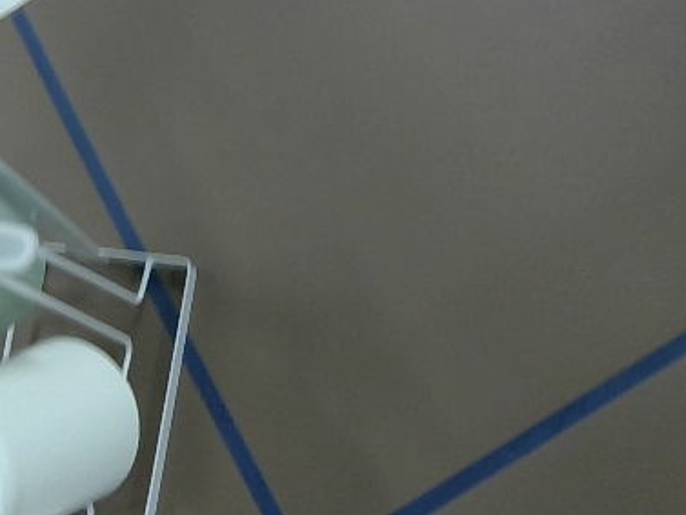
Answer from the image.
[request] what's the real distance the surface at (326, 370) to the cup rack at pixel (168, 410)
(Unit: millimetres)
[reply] approx. 91 mm
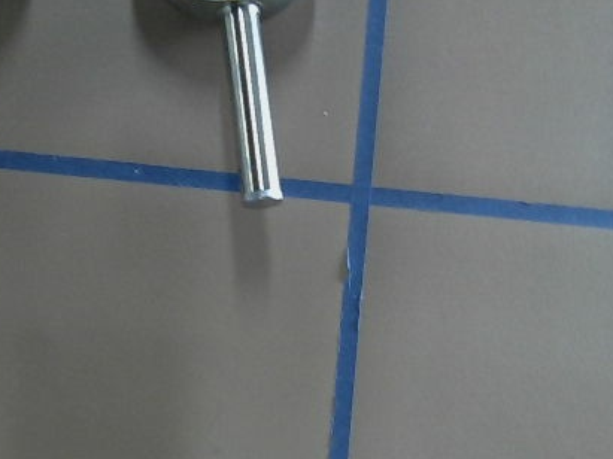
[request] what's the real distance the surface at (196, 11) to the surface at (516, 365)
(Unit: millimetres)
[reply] approx. 243 mm
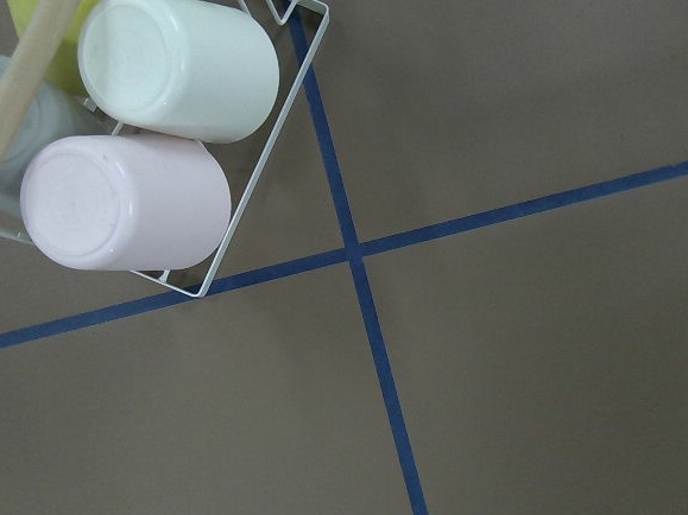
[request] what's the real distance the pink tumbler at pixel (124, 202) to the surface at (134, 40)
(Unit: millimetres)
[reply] approx. 72 mm
